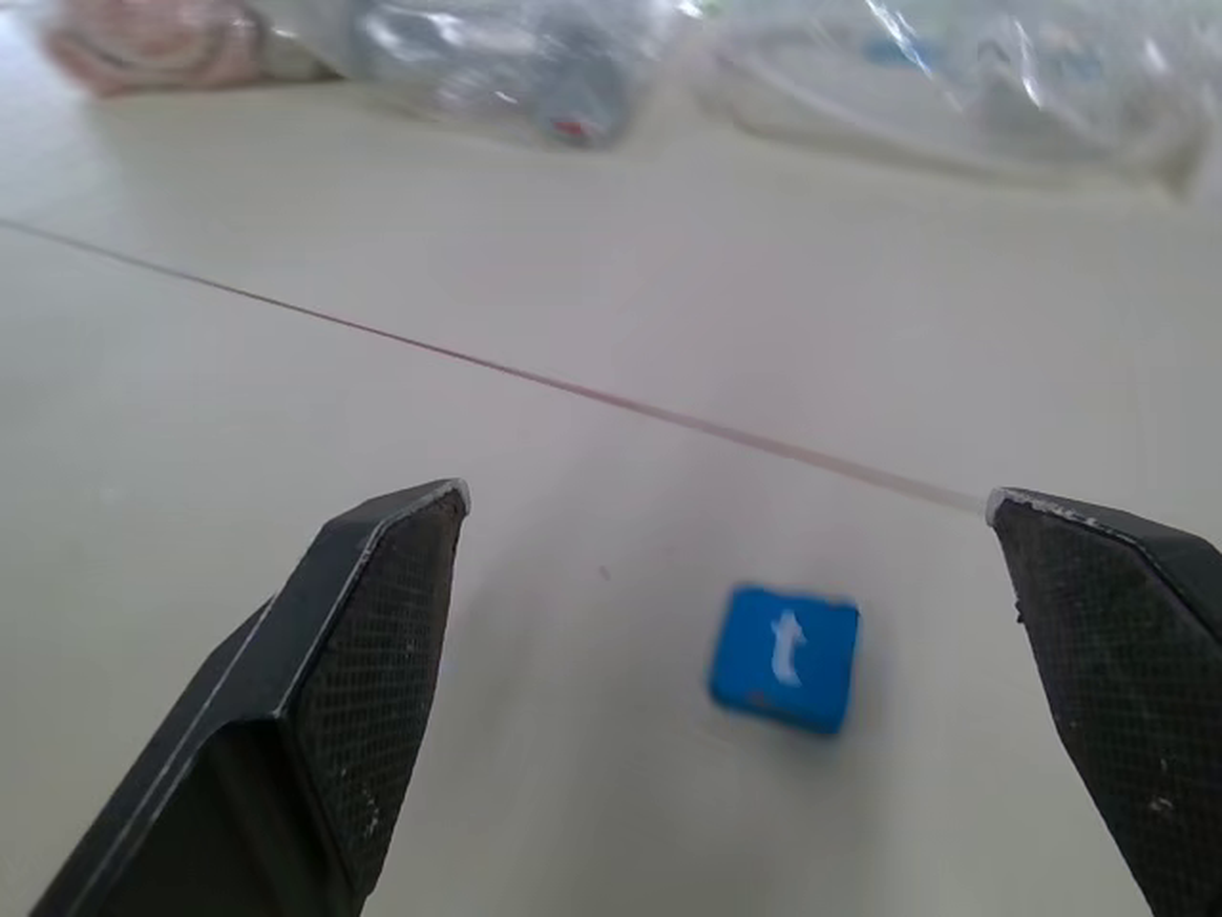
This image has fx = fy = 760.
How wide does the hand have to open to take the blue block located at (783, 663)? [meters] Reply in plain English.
Edge to edge, the blue block located at (783, 663) spans 0.027 meters.
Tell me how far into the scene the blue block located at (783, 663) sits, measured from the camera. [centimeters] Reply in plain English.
The camera sees the blue block located at (783, 663) at a depth of 15.6 centimeters.
